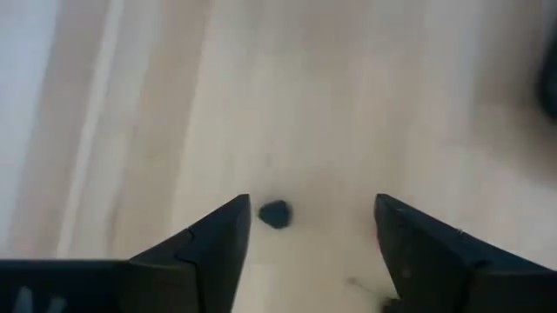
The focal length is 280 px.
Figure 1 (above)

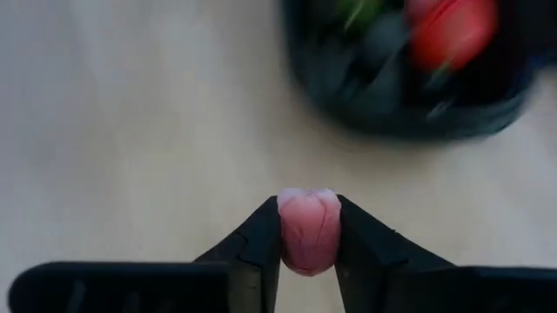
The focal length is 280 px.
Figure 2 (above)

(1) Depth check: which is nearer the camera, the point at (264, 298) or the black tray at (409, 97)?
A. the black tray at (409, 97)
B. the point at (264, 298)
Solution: B
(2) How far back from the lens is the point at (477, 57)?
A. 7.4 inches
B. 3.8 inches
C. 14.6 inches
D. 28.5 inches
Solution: A
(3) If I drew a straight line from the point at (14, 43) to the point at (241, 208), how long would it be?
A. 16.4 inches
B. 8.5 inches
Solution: B
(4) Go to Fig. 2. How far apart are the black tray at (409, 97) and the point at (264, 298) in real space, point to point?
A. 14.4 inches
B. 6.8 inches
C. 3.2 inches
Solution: B
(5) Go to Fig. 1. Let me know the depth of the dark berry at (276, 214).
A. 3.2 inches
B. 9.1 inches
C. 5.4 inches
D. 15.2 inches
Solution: B
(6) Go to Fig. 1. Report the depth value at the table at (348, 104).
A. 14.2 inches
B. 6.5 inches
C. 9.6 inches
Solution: C
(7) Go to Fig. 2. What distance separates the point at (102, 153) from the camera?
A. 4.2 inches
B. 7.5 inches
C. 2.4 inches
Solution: B
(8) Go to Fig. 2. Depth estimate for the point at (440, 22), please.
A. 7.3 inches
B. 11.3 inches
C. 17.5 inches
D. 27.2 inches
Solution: A
